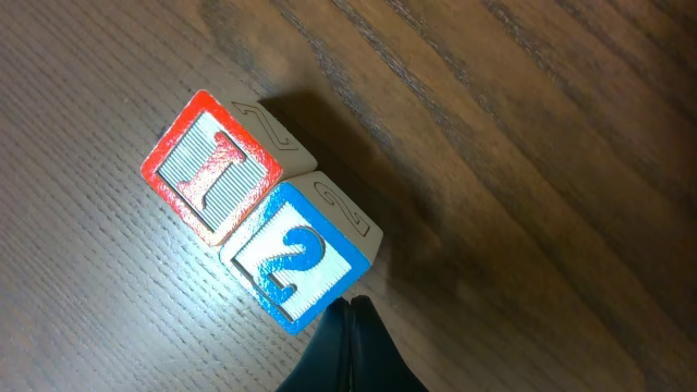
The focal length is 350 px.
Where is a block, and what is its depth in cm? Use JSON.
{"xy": [298, 250], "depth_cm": 8.4}
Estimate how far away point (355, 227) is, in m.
0.093
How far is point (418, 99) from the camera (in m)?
0.104
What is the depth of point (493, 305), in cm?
10.8
